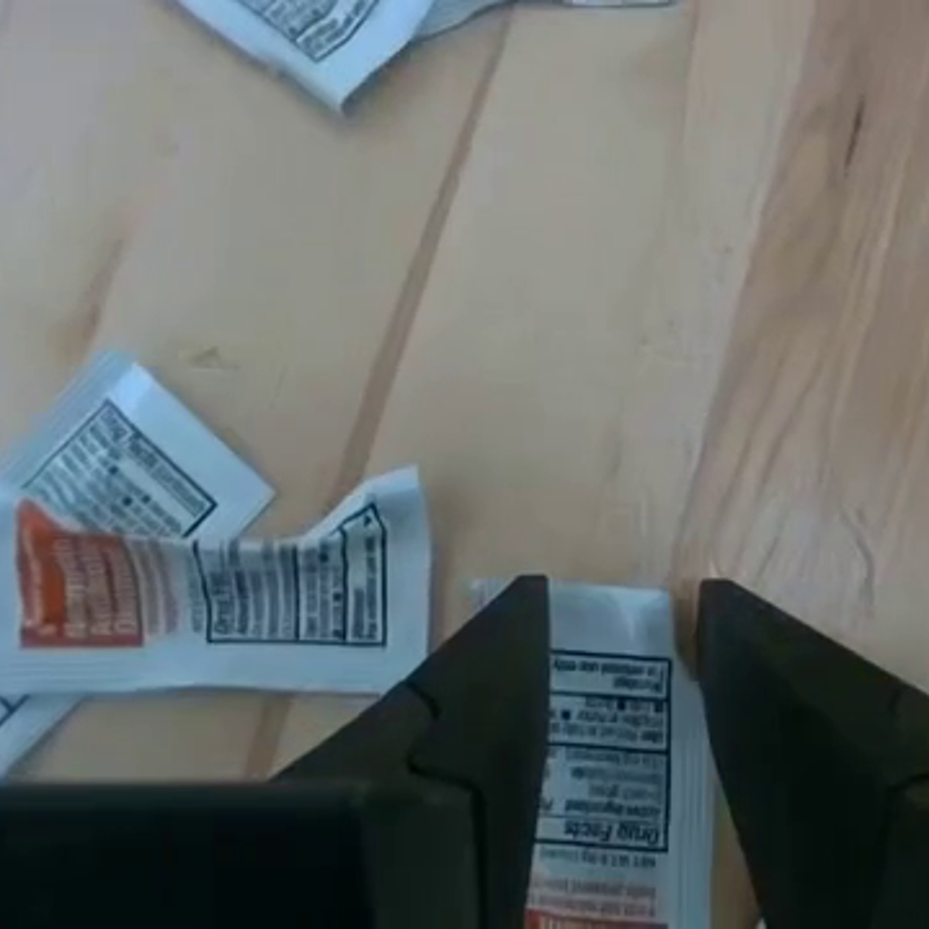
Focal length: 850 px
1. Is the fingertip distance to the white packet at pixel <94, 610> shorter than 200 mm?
yep
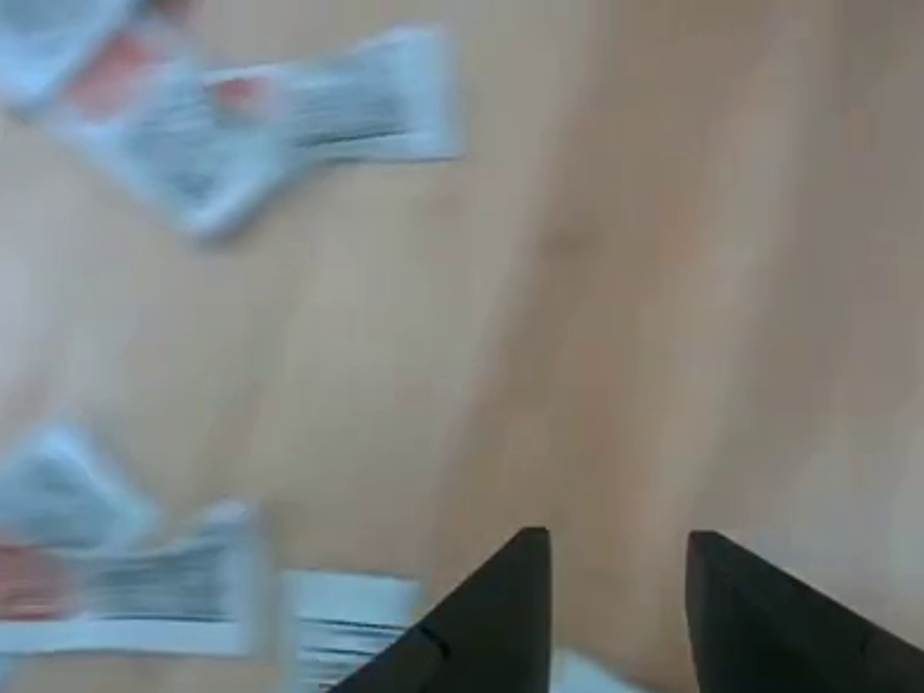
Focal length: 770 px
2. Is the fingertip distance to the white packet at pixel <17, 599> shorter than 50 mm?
nope
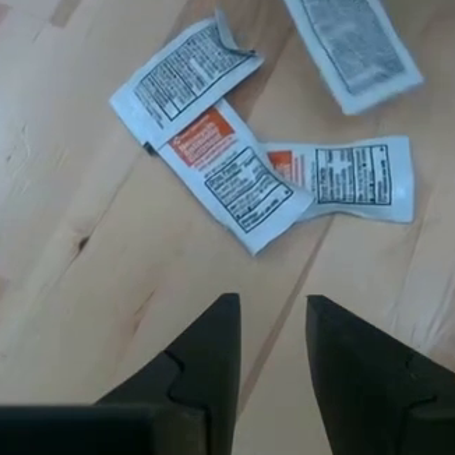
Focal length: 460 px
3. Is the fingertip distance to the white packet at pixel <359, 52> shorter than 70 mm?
nope
